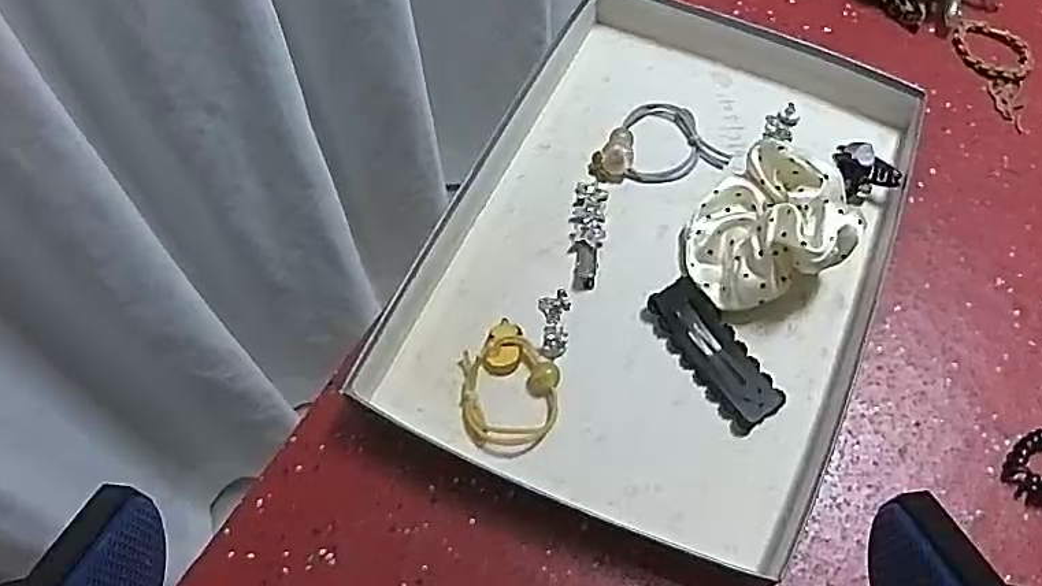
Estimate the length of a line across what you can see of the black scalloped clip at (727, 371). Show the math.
Actual size ≈ 7.9 cm
Opposite edges: (662, 289), (766, 420)
Apparent size = √((766 - 662)² + (420 - 289)²) = 167 px
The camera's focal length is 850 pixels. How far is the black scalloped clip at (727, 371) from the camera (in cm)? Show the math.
Depth = focal length · actual size / apparent size = 850 · 7.9 / 167 = 40.2 cm
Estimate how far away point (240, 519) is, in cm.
36.6
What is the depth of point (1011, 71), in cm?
47.0
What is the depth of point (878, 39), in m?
0.496
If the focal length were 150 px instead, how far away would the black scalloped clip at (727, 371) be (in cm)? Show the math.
Depth = focal length · actual size / apparent size = 150 · 7.9 / 167 = 7.1 cm
